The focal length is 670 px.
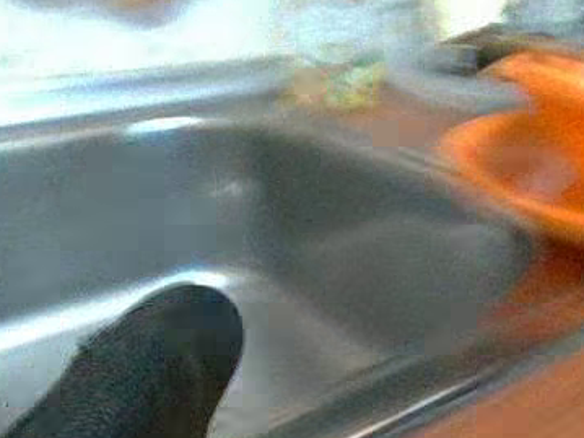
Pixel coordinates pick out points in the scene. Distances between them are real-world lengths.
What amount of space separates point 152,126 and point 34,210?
0.105 metres

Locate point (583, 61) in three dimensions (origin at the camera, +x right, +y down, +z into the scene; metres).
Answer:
(0.127, -0.069, 0.278)

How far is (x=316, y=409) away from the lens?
0.174m

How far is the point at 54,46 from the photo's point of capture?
1.879 ft

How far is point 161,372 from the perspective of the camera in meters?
0.077

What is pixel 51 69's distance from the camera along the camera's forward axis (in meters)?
0.576

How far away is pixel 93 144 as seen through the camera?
51.0 centimetres

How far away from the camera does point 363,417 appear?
0.559ft

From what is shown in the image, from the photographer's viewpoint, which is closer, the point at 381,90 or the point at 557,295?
the point at 557,295

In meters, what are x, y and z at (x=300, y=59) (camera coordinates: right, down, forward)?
(0.009, -0.132, 0.565)

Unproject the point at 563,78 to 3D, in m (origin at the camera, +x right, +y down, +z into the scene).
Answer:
(0.118, -0.061, 0.277)

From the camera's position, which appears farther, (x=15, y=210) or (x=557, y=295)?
(x=15, y=210)

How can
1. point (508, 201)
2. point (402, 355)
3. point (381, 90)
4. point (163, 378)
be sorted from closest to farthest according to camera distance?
point (163, 378)
point (402, 355)
point (508, 201)
point (381, 90)

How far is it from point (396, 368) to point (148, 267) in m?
0.385

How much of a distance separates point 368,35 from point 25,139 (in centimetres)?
28.0

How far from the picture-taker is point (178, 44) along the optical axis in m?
0.624

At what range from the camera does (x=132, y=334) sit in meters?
0.081

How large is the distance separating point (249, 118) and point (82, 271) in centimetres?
17.4

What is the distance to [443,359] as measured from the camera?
0.193 m

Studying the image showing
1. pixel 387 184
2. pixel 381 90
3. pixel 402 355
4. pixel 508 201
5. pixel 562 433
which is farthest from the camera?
pixel 381 90

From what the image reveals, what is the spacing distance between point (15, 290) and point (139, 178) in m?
0.121

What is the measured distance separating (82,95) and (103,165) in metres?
0.084

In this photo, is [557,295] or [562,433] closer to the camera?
[562,433]
